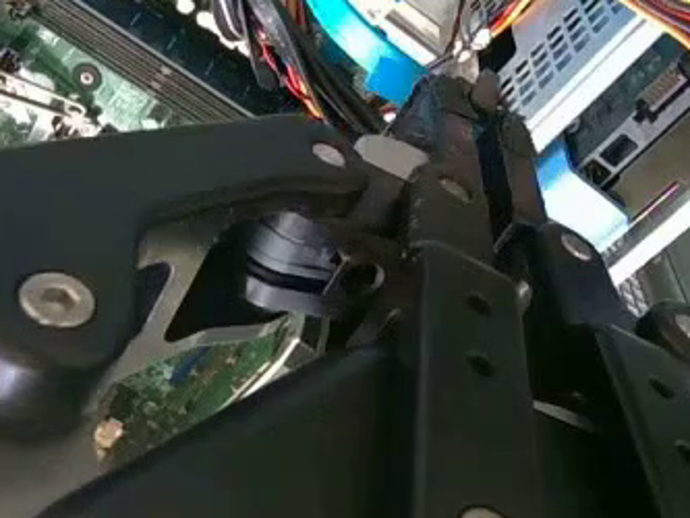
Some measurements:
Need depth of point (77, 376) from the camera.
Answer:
Approximately 69 millimetres
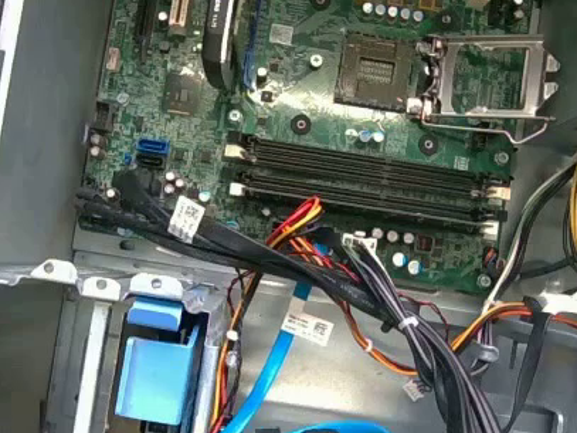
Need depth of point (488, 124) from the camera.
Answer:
Approximately 325 millimetres
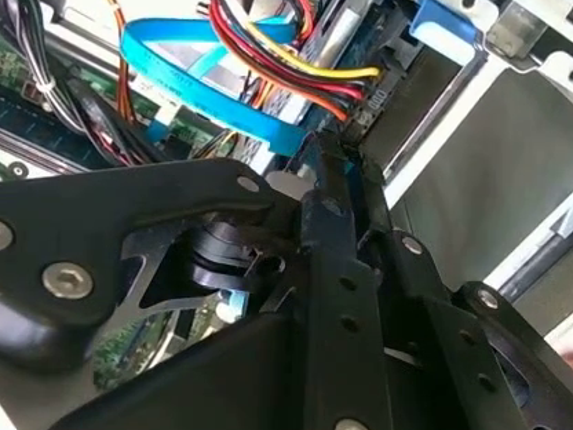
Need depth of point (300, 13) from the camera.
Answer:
Approximately 197 millimetres
